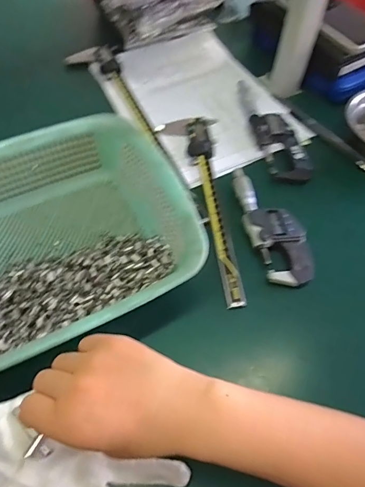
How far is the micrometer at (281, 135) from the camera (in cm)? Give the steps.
Endpoints: (245, 81), (293, 183)
Actual span ≈ 15.4 cm
Apparent span = sqrt((293 - 245)^2 + (183 - 81)^2) = 113 px
Focal length ≈ 390 px
Depth = focal length * actual span / apparent span = 390 * 15.4 / 113 = 53.2 cm
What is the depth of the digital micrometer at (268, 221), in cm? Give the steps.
Endpoints: (242, 168), (297, 287)
Actual span ≈ 15.0 cm
Apparent span = sqrt((297 - 242)^2 + (287 - 168)^2) = 131 px
Depth = focal length * actual span / apparent span = 390 * 15.0 / 131 = 44.7 cm
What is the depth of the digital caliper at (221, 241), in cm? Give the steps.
Endpoints: (170, 122), (245, 306)
Actual span ≈ 24.0 cm
Apparent span = sqrt((245 - 170)^2 + (306 - 122)^2) = 199 px
Depth = focal length * actual span / apparent span = 390 * 24.0 / 199 = 47.0 cm
